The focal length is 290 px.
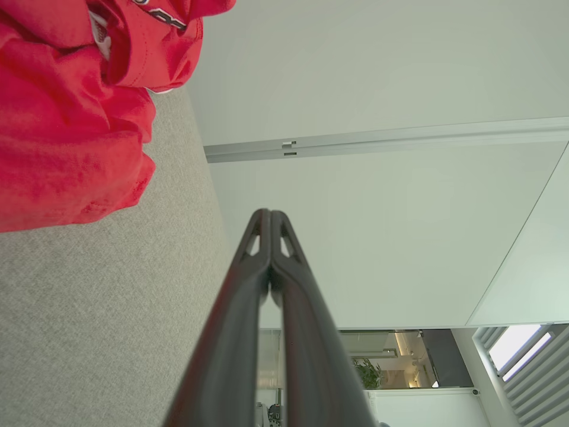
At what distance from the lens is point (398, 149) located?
74.7cm

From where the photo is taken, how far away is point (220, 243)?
0.38 metres

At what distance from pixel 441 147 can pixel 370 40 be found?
0.33 m

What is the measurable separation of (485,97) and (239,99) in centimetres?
54.7

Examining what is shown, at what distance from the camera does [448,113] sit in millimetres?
679

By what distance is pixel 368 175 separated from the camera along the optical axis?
31.58 inches

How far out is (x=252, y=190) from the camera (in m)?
0.84

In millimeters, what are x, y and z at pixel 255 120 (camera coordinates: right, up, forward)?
(-69, 225, 686)

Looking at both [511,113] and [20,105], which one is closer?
[20,105]

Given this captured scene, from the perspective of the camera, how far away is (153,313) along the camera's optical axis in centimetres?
21.1

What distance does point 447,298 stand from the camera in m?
1.15

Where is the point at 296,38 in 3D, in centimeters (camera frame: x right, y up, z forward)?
(2.4, 35.4, 57.3)

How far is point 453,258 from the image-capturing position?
100.6 centimetres

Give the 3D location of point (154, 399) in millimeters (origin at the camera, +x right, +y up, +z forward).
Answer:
(-99, -142, 212)

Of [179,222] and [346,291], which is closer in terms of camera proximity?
[179,222]

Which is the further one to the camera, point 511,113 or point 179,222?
point 511,113

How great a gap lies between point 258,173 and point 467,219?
0.64m

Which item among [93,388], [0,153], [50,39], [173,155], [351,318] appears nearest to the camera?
[0,153]

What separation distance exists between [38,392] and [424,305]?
1.29 m

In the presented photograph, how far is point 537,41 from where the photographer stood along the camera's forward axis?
1.898ft

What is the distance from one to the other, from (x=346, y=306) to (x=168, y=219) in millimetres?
1103

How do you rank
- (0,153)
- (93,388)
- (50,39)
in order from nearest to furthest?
1. (0,153)
2. (50,39)
3. (93,388)

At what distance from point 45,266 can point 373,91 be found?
0.67 metres
